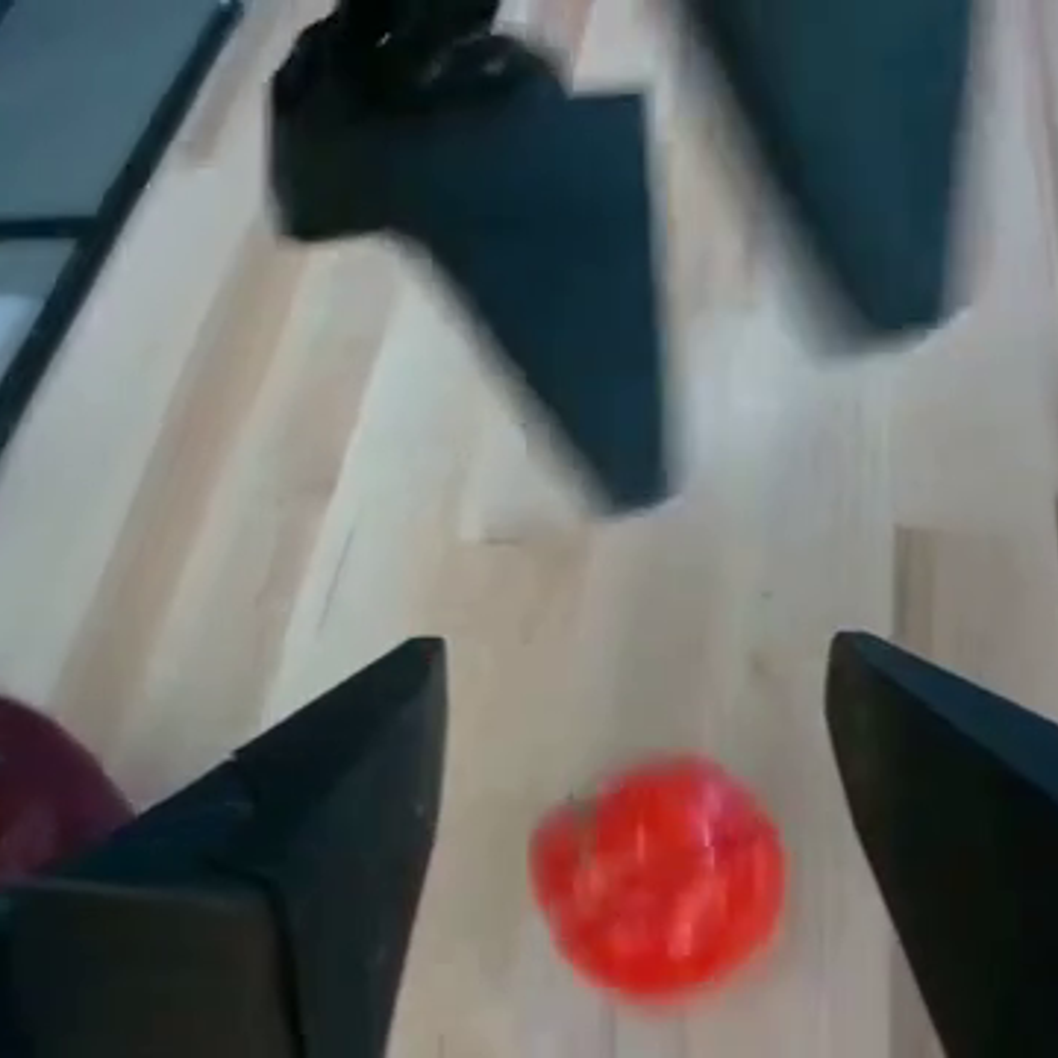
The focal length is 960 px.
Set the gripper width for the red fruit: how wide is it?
2.0 inches.
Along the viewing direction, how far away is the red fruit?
7.4 inches.
